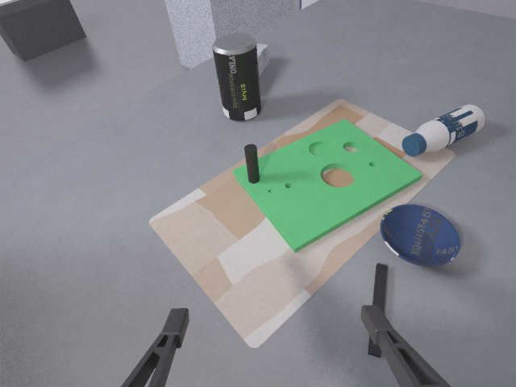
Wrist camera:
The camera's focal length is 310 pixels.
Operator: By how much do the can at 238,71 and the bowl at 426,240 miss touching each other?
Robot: 274 mm
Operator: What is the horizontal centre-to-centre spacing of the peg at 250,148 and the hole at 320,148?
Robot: 112 mm
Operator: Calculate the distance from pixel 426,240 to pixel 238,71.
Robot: 338 mm
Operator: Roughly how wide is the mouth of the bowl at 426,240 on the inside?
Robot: 76 mm
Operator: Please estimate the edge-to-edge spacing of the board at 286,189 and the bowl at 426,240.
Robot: 28 mm
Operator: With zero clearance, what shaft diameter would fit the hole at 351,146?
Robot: 23 mm
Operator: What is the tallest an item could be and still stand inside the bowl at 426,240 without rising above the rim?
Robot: 20 mm
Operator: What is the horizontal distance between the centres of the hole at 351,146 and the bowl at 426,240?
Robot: 167 mm
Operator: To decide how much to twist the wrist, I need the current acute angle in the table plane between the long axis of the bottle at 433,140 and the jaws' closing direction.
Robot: 27°
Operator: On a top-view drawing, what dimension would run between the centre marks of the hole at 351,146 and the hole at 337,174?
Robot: 62 mm
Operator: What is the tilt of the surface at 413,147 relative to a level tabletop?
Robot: 90°
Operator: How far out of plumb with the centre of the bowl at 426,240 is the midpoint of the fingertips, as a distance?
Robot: 203 mm
